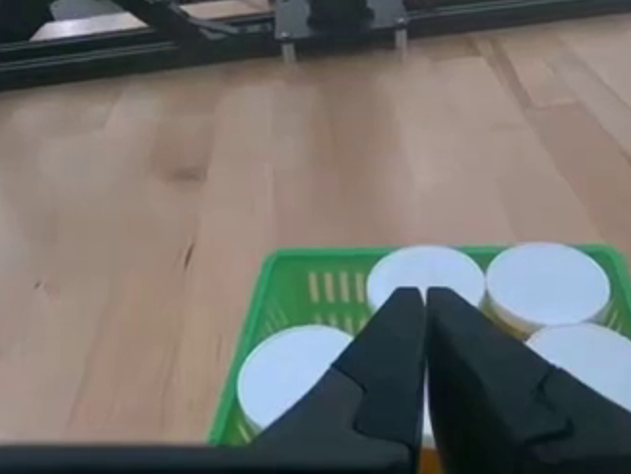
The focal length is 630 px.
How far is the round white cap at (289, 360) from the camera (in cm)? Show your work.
True size ≈ 3.9 cm
Endpoints: (243, 408), (323, 327)
Apparent size = √((323 − 243)² + (408 − 327)²) = 114 px
Depth = focal length × true size ÷ apparent size = 630 × 3.9 ÷ 114 = 21.6 cm
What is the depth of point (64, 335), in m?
0.328
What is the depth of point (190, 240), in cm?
38.3
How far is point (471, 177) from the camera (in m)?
0.413
